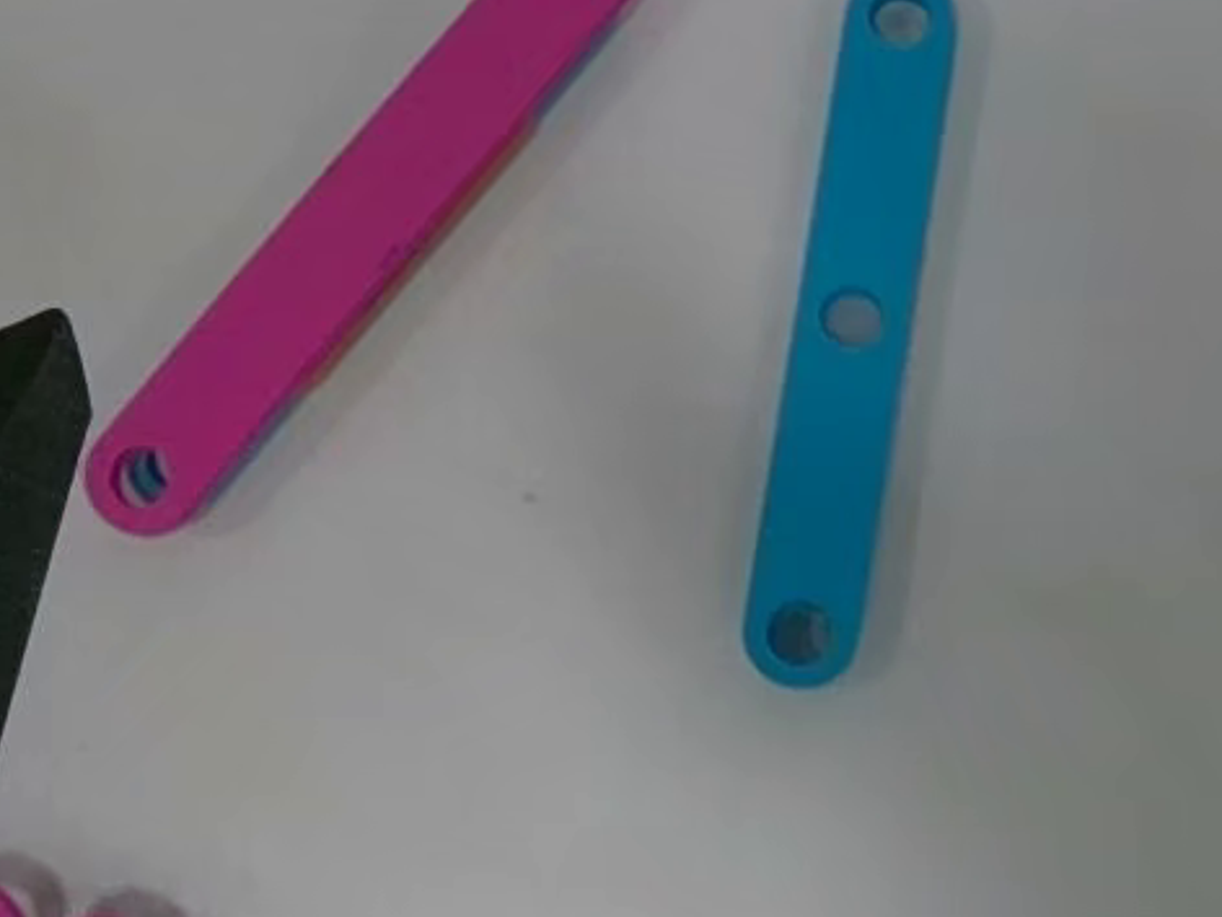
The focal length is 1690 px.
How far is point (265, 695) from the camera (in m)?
0.27
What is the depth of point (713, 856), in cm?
25.9
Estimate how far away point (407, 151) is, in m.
0.27
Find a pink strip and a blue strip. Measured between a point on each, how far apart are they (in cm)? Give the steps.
Pink strip: at (436, 141), depth ≈ 27.3 cm
Blue strip: at (850, 343), depth ≈ 26.7 cm
Gap in the image plane ≈ 7.4 cm
Depth gap = 27.3 - 26.7 = 0.6 cm
Straight-line distance = √(gap in the image plane² + depth gap²) = √(7.4² + 0.6²) = 7.4 cm
